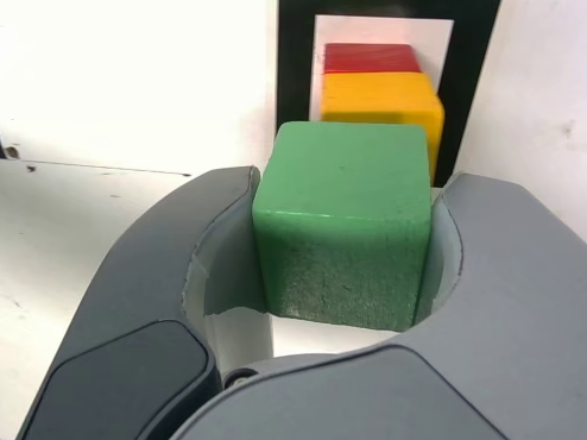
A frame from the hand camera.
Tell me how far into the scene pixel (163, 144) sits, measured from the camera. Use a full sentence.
The camera's distance to pixel (163, 144) comes out to 26.2 centimetres.
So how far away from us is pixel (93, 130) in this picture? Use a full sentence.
The picture puts pixel (93, 130) at a depth of 25.9 centimetres.
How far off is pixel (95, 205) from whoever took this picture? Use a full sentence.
Measured from the camera, pixel (95, 205) is 29.2 centimetres away.
